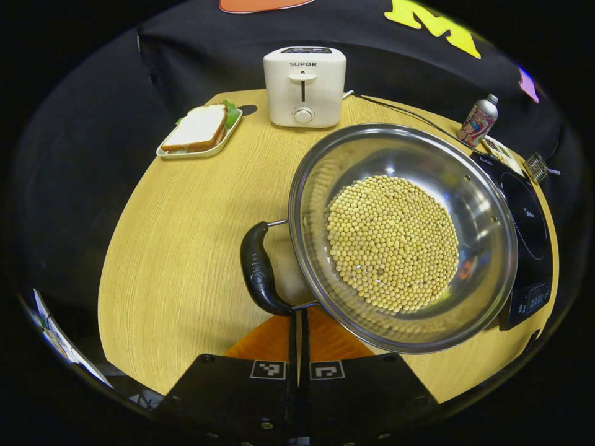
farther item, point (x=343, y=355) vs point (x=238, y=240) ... Point (x=238, y=240).
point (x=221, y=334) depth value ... 16.7 centimetres.
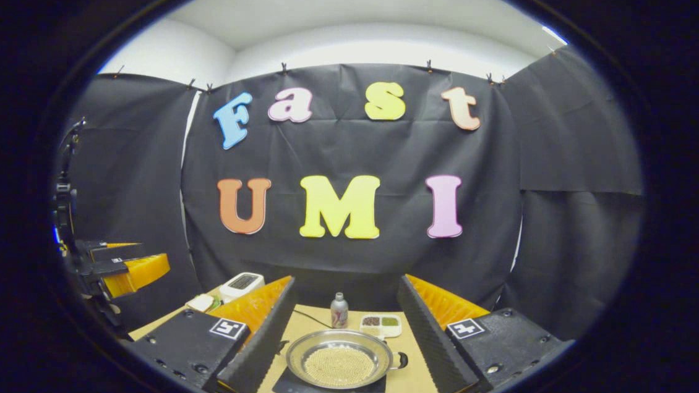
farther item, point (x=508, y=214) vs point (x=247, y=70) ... Point (x=247, y=70).
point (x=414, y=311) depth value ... 10.6 centimetres.
